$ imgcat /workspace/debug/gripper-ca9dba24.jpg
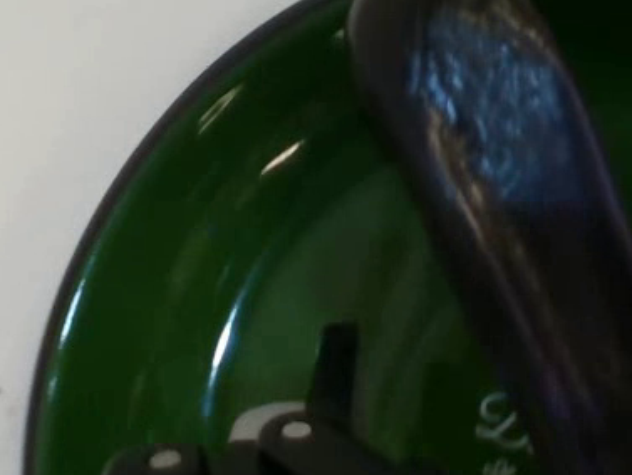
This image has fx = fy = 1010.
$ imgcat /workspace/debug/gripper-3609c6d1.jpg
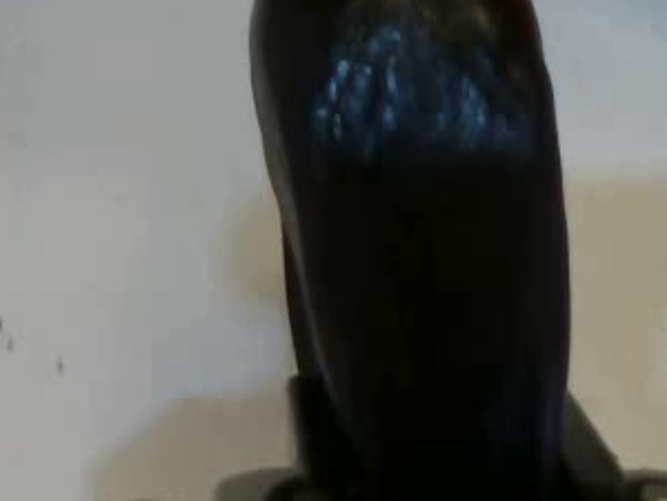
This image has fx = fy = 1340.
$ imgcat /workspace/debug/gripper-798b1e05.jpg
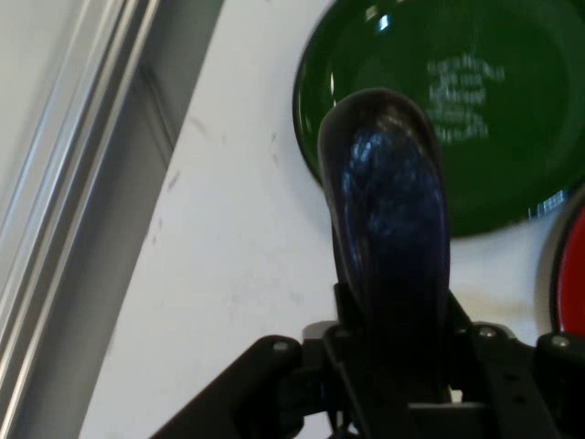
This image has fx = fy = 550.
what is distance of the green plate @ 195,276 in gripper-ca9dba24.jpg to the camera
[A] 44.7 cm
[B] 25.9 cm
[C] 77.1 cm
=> B
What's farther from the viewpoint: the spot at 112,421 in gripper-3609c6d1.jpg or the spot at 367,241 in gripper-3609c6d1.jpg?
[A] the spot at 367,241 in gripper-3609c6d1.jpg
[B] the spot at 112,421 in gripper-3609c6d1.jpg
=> B
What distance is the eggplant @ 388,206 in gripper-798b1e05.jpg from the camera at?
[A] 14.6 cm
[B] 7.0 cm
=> A
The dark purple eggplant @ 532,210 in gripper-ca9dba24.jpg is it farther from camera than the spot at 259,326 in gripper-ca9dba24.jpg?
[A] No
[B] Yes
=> A
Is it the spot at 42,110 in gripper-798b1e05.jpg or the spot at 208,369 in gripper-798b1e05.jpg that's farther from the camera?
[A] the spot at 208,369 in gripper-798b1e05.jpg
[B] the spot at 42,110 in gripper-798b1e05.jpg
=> B
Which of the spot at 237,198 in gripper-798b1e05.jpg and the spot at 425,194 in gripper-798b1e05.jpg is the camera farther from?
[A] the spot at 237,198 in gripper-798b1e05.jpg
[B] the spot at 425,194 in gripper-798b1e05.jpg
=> A
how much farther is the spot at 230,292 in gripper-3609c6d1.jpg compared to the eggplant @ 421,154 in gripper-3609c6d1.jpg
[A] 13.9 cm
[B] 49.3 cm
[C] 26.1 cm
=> A
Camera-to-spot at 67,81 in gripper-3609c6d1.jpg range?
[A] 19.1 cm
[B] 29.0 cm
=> B
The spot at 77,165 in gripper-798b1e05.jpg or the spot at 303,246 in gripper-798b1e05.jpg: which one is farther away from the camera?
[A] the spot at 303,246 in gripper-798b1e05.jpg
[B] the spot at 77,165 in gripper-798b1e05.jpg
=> B
